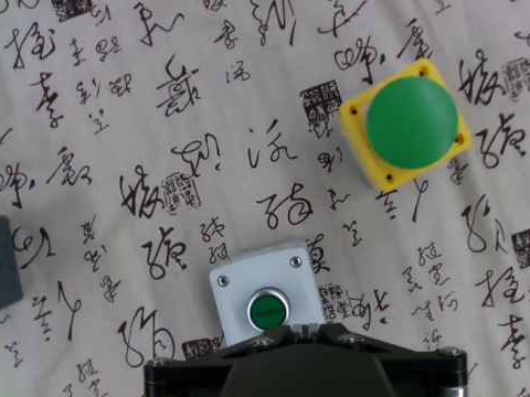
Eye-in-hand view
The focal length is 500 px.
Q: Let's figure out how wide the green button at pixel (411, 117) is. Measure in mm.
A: It's about 58 mm across.
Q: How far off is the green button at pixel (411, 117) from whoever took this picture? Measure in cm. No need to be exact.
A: Maybe 32 cm.
